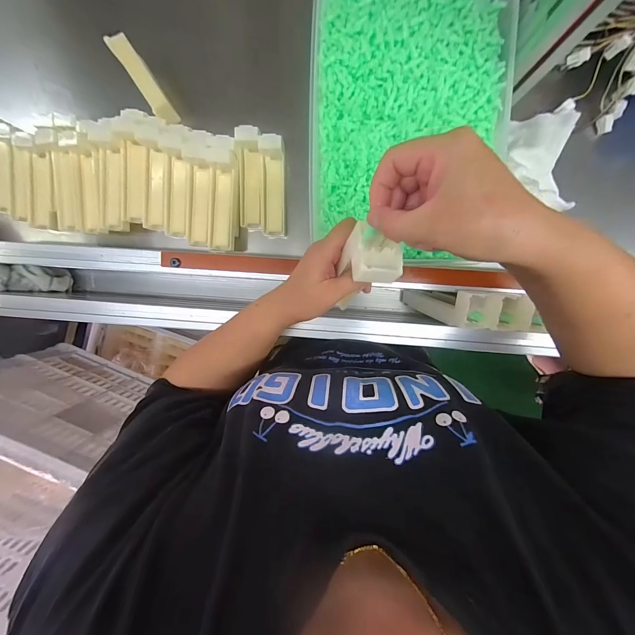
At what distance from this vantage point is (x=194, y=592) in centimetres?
14.8

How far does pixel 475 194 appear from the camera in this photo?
0.162 metres

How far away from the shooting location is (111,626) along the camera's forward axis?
13.4 cm

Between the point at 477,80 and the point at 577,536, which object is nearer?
the point at 577,536

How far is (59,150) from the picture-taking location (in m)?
0.453

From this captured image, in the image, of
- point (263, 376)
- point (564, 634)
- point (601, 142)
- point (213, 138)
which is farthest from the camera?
point (601, 142)

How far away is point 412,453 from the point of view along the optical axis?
223 mm

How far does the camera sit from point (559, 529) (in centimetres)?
16.3

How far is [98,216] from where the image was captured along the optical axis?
1.532 ft

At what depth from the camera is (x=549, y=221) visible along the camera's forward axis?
0.174 m

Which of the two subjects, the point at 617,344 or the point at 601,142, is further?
the point at 601,142

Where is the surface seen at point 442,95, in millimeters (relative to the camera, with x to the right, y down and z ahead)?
(159, -283, 375)

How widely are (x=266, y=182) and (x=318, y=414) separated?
1.247ft

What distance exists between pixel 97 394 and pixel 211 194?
47.9cm

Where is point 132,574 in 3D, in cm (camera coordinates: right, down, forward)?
(-9.3, 13.0, 14.8)

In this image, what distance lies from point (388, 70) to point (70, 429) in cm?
71.7

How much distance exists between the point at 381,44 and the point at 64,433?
2.404ft

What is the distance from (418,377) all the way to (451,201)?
0.171 metres

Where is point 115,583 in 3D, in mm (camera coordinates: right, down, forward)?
(-99, 131, 145)

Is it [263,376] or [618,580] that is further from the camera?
[263,376]

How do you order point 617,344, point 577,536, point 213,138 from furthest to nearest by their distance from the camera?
1. point 213,138
2. point 617,344
3. point 577,536

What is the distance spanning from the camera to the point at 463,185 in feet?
0.533

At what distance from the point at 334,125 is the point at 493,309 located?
328mm
